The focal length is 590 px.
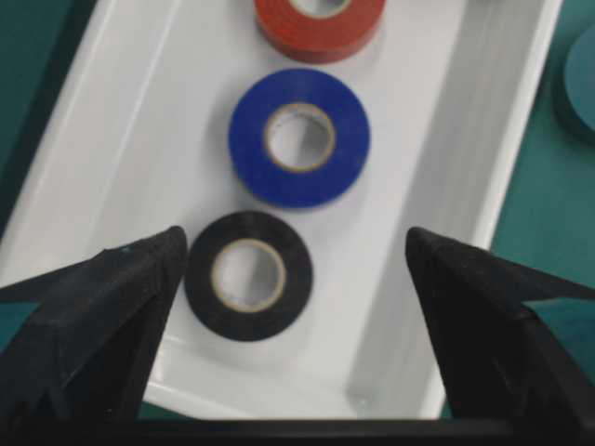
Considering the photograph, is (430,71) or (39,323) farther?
(430,71)

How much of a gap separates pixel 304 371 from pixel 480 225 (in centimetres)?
11.9

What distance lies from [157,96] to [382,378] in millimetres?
200

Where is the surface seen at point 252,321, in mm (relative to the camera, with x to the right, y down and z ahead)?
(-19, 52, 297)

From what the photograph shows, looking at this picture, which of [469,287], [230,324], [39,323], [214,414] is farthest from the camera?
[230,324]

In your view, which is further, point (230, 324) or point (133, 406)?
point (230, 324)

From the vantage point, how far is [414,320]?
12.04 inches

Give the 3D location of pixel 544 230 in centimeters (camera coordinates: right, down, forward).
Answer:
(13.9, 0.7, 32.4)

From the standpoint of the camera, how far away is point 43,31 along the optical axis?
34.6cm

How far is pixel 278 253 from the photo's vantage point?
303mm

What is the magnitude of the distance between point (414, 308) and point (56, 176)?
0.196 metres

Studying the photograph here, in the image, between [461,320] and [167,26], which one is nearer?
[461,320]

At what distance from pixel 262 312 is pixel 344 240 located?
0.063 meters

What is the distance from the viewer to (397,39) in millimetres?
341

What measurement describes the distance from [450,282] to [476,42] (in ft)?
0.812

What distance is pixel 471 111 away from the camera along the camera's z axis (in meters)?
0.326

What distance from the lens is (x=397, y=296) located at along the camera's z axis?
32.1cm

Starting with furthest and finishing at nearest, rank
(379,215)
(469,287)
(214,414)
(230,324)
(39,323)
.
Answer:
(379,215) > (230,324) > (214,414) > (469,287) > (39,323)

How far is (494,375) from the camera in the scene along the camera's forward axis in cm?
12.6

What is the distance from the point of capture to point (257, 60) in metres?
0.341

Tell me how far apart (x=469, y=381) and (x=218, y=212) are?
0.720 ft

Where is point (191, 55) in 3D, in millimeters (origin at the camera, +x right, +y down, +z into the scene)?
(-57, -94, 342)

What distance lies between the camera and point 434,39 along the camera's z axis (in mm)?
340
